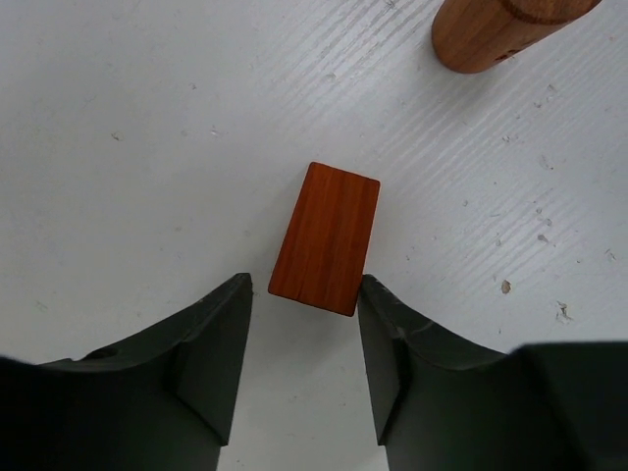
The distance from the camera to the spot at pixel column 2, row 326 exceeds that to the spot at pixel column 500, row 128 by thirty-five millimetres.
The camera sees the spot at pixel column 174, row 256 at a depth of one hundred sixty-six millimetres.
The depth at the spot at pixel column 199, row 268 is one hundred sixty-seven millimetres.
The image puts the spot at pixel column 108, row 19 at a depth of one hundred forty-five millimetres.
